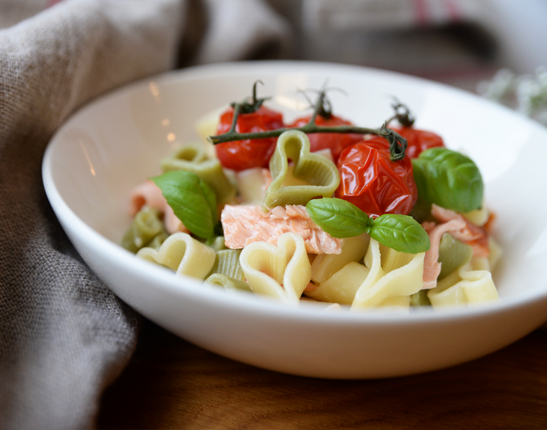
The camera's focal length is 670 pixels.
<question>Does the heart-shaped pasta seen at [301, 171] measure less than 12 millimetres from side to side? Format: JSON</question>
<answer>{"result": false}</answer>
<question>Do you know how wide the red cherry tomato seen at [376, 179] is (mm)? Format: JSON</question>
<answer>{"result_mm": 26}</answer>
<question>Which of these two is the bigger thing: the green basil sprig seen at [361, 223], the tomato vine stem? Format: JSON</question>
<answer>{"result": "tomato vine stem"}</answer>
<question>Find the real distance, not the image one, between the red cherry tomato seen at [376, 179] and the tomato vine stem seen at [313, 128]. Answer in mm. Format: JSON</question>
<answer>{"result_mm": 36}</answer>
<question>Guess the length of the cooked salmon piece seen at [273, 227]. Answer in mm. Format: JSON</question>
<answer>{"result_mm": 45}</answer>
